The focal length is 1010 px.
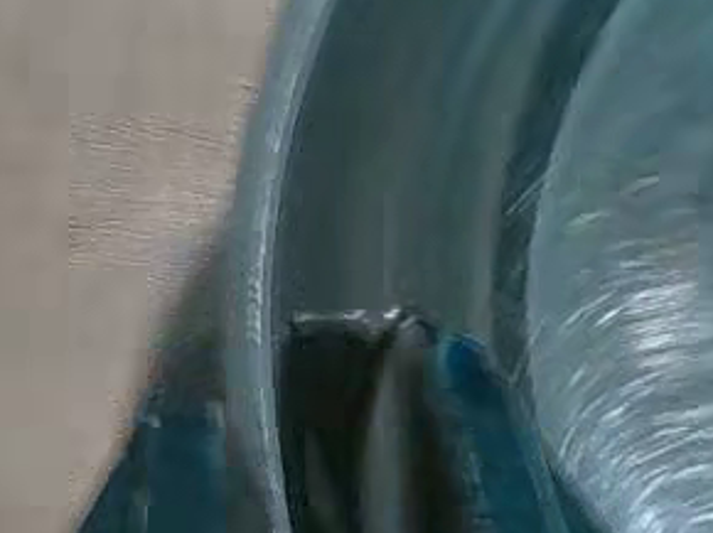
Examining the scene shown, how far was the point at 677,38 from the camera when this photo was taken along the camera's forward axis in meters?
0.143

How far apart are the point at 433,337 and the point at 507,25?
0.053m

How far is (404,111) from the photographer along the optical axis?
12.9 cm

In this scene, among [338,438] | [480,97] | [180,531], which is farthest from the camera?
[480,97]

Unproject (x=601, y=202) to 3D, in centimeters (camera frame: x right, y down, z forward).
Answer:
(3.2, -0.9, 13.7)

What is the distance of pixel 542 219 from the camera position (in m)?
0.135

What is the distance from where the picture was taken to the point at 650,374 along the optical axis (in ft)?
0.436

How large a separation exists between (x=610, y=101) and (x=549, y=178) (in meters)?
0.014

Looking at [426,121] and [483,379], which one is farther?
[426,121]

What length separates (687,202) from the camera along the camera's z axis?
139mm

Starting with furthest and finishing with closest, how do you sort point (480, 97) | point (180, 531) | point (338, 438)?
point (480, 97) > point (338, 438) > point (180, 531)

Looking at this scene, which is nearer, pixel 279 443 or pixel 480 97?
pixel 279 443

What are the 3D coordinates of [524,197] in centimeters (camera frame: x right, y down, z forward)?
(2.2, -0.9, 13.4)

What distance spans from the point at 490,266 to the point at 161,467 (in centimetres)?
6.1

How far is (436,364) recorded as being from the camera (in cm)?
9.5

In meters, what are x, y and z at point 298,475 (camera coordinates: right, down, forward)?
(-0.006, 0.021, 0.103)

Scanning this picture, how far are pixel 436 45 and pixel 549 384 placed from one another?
4.5 centimetres

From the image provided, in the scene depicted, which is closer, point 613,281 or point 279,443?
point 279,443

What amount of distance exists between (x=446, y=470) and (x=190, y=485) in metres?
0.021

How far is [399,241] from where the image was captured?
12.6cm

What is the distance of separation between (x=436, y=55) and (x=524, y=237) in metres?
0.026

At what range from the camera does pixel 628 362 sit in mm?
133

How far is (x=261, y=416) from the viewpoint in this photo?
10.5 centimetres
